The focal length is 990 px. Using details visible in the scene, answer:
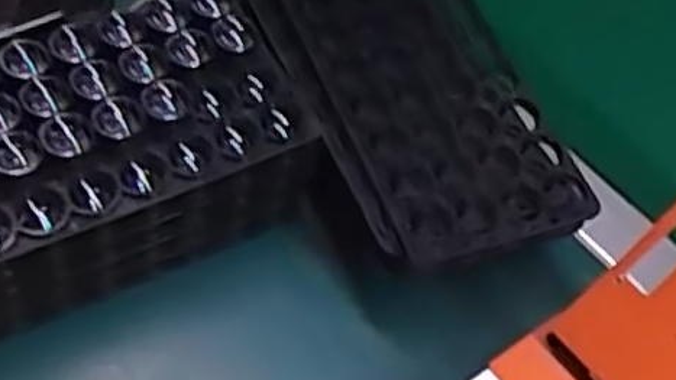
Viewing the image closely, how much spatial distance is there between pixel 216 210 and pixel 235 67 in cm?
7.1

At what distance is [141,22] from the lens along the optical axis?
0.453 metres

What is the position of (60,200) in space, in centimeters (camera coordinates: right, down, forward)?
(-11.7, 0.4, 41.4)

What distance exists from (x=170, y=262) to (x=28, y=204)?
2.74 inches

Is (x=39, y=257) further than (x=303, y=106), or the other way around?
(x=303, y=106)

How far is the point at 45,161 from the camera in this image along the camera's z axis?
0.409m

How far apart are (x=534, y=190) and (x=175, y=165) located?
0.167 metres

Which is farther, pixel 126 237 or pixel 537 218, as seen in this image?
pixel 537 218

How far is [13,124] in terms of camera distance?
0.410m

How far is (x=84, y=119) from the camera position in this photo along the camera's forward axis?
422 millimetres

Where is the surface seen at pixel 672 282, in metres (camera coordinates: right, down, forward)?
(0.139, 0.039, 0.423)

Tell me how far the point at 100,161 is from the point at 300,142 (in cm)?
8.9

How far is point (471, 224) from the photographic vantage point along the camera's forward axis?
450mm

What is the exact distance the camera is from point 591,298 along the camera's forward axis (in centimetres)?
43.9

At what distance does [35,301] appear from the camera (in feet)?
1.399

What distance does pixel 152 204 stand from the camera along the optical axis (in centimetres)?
42.1

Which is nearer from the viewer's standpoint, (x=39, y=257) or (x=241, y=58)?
(x=39, y=257)

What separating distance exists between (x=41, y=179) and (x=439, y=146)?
6.95 inches

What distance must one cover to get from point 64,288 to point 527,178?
22.0cm

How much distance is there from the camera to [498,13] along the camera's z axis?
1.237 metres

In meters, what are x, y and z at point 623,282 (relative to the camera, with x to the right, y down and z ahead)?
(0.121, 0.040, 0.430)
